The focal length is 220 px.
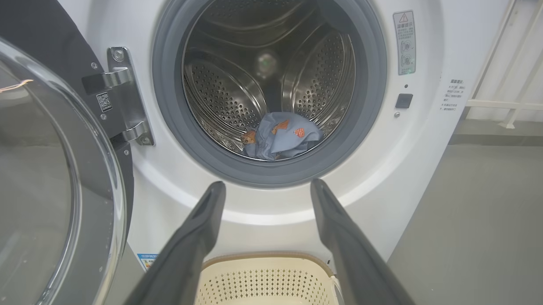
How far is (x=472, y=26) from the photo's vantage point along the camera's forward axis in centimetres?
25.1

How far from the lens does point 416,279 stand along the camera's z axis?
53.5 cm

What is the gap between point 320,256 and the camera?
1.570 ft

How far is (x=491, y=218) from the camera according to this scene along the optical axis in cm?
70.0

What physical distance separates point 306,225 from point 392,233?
0.19 metres

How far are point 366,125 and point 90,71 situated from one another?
14.28 inches

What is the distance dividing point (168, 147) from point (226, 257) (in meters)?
0.25

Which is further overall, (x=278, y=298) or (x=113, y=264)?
(x=278, y=298)

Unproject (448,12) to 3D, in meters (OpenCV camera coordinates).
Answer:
(0.213, -0.169, 0.243)

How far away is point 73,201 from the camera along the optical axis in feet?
0.70

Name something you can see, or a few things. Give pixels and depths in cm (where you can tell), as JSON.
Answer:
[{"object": "steel drum", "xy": [265, 60]}, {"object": "hinge", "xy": [125, 100], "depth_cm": 28.3}]

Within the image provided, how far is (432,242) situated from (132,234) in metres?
0.78

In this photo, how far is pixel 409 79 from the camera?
0.30m

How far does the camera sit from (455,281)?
52.8 cm

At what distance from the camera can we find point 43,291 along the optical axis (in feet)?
0.63

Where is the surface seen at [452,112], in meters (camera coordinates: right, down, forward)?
(0.271, -0.060, 0.313)

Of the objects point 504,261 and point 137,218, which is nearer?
point 137,218

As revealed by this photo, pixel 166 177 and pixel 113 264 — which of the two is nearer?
pixel 113 264
